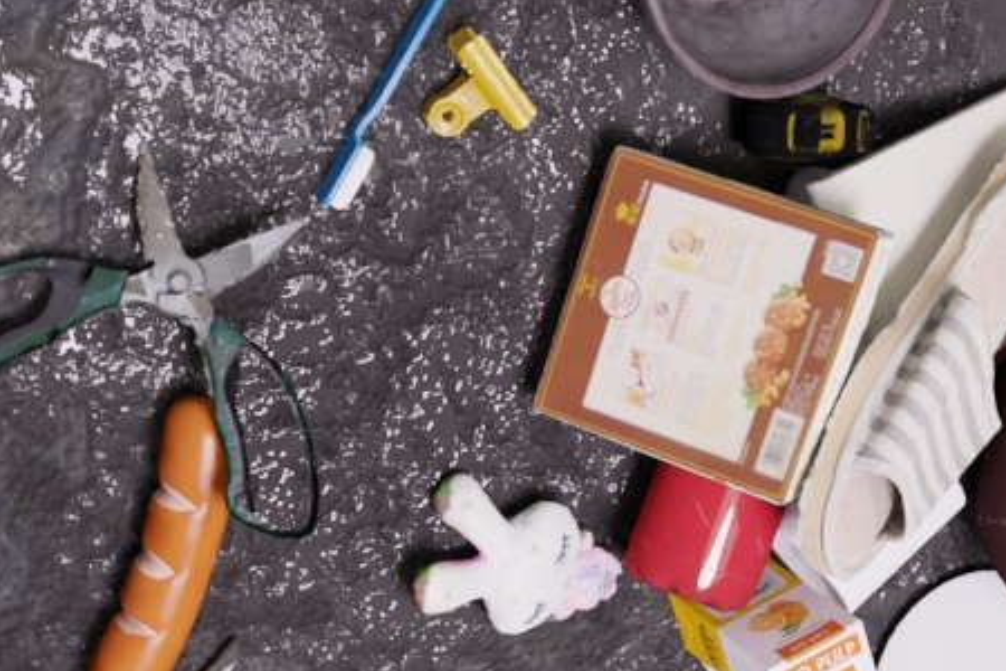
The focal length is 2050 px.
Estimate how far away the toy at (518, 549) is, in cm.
109.8
